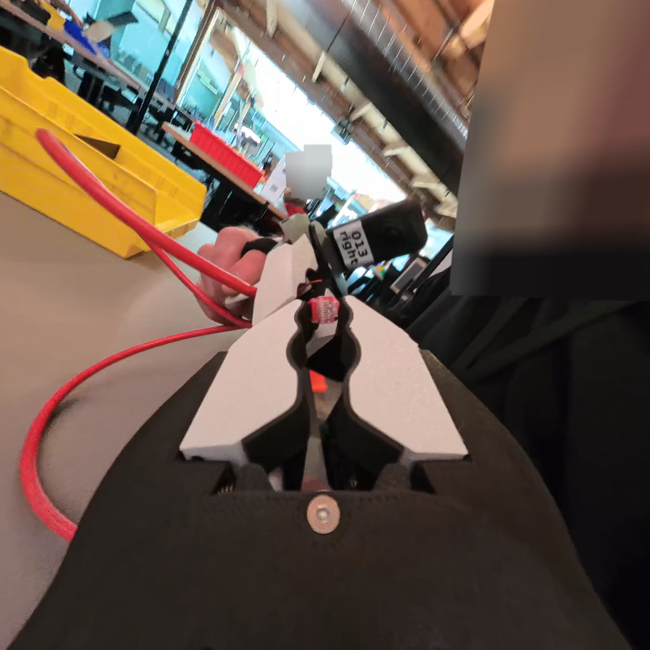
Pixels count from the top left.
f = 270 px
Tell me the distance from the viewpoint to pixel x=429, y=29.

319.8cm

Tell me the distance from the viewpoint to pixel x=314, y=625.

3.8cm

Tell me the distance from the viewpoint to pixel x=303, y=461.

27.3cm

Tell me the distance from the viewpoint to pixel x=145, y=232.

10.8cm

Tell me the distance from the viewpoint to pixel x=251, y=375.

8.3cm

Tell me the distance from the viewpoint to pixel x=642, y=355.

18.7cm

